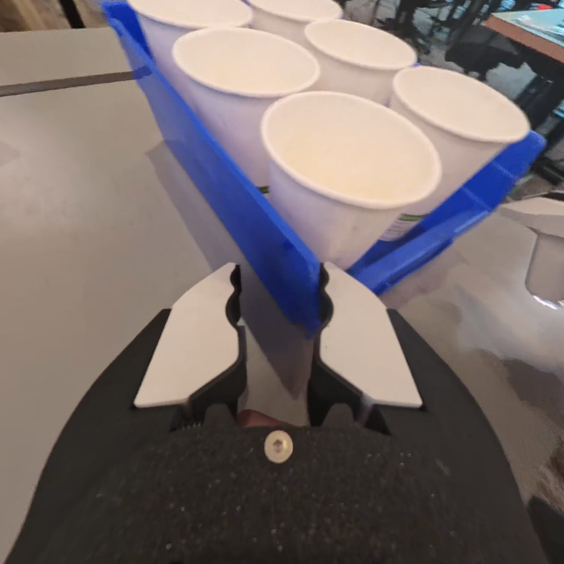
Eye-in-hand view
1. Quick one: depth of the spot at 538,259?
Roughly 159 millimetres.
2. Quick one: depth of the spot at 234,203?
Roughly 142 millimetres.
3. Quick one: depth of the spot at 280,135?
Roughly 117 millimetres.
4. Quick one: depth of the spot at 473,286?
Roughly 226 millimetres.
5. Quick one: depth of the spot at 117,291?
Roughly 180 millimetres.
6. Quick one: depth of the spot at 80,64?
Roughly 329 millimetres.
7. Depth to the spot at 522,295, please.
Depth: 229 millimetres.
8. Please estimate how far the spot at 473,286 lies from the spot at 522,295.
Close to 50 millimetres.
